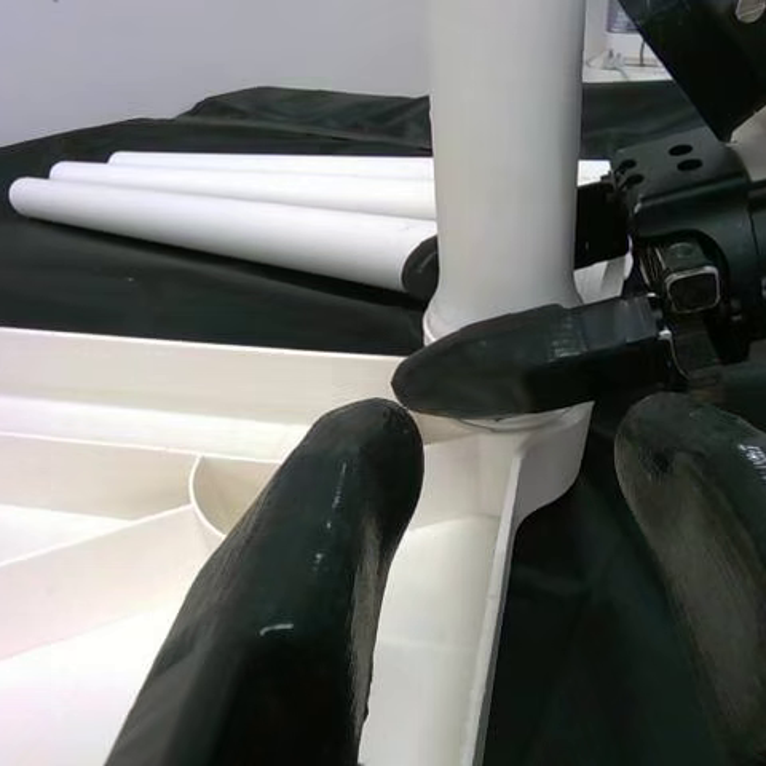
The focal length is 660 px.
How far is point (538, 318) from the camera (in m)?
0.152
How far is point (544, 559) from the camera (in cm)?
20.3
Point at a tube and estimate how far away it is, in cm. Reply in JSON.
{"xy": [503, 56], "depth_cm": 13.4}
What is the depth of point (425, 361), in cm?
16.0
